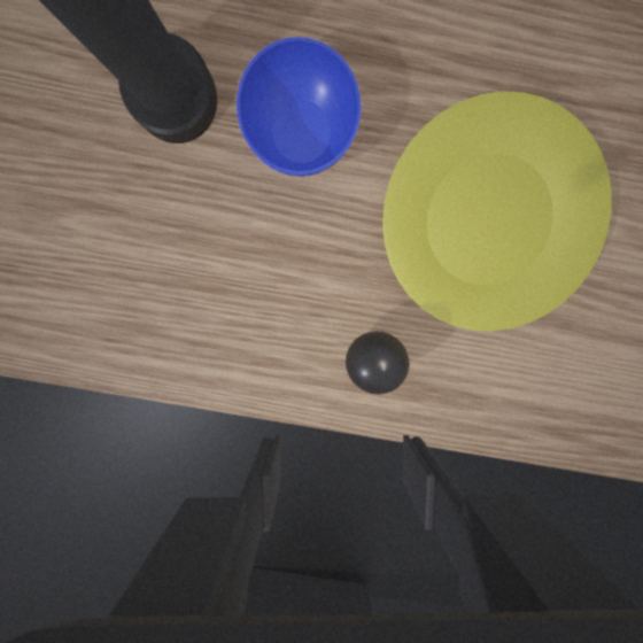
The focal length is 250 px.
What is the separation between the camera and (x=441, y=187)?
275 millimetres

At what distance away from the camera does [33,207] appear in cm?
27.9

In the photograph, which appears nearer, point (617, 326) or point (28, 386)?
point (617, 326)

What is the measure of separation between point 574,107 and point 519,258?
0.537 ft

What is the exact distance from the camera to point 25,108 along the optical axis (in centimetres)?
26.6

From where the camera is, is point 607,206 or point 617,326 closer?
point 607,206

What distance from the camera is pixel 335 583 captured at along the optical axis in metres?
1.051

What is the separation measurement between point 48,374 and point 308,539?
3.751 ft

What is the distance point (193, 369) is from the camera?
1.001 ft

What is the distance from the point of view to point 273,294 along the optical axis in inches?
11.55

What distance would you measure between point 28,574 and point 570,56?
7.031 ft

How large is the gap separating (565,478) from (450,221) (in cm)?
132.9

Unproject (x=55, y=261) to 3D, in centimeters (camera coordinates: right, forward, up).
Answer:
(-30.1, 28.7, 6.8)

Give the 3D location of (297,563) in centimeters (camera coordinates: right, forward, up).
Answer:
(-9.8, 105.7, -100.8)

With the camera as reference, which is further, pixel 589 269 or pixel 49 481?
pixel 49 481

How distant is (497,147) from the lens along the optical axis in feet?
0.880

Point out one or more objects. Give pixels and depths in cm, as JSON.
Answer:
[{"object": "bowl", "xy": [299, 106], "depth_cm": 26.3}, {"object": "ball", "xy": [377, 362], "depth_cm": 23.8}, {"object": "plate", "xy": [497, 211], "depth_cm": 27.9}]

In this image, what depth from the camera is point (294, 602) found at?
966 mm
